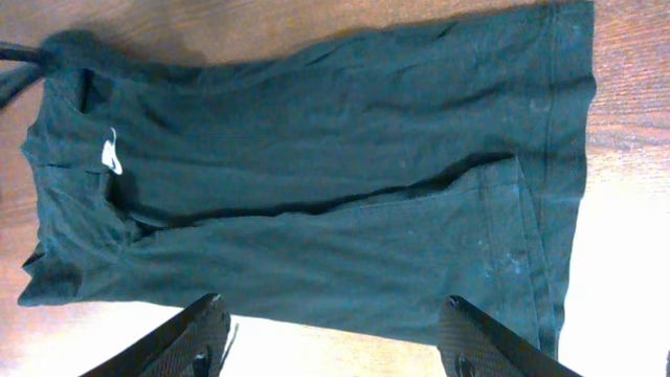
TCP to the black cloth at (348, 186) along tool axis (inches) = 7.4
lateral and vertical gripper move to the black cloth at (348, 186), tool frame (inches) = right by 0.5, then down by 1.9
